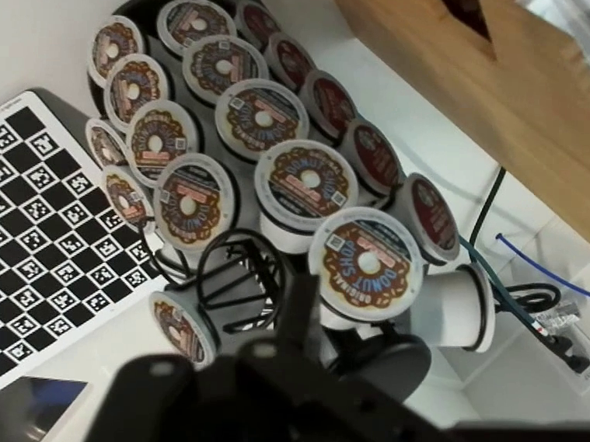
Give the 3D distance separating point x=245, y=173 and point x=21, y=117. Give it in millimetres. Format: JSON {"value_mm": 254}
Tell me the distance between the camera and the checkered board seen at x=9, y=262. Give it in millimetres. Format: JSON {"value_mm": 512}
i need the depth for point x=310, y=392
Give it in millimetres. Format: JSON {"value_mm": 95}
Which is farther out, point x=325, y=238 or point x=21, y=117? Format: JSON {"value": "point x=21, y=117"}
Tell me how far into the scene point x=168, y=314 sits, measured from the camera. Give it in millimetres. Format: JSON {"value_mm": 305}
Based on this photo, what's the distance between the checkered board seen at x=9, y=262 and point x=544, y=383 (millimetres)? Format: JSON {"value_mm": 771}
